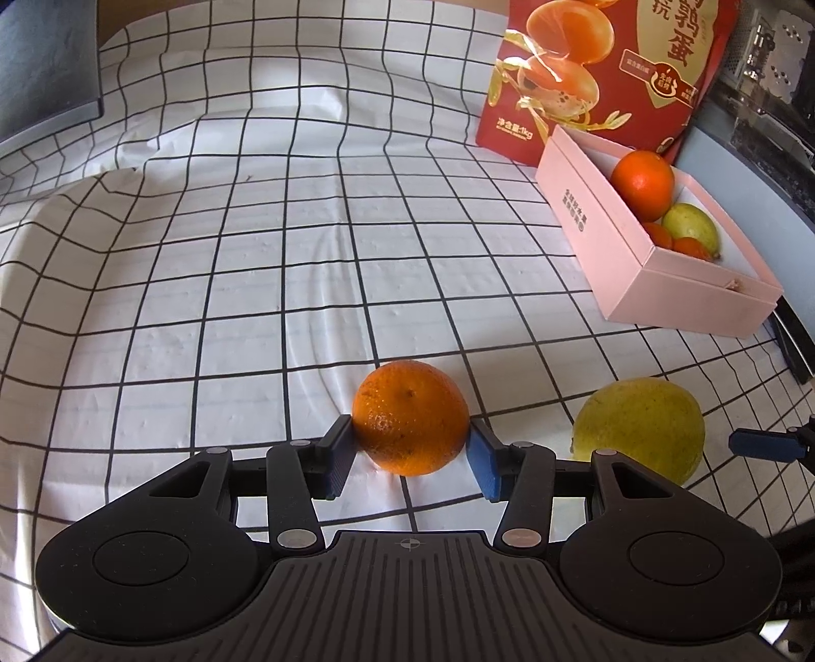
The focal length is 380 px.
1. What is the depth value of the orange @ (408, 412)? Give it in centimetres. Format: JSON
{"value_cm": 12.8}
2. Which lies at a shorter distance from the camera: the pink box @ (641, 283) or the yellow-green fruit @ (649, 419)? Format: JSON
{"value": "yellow-green fruit"}
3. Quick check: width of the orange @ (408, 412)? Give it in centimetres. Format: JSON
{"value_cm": 4.1}
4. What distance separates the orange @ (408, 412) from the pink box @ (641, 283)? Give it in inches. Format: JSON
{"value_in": 7.0}
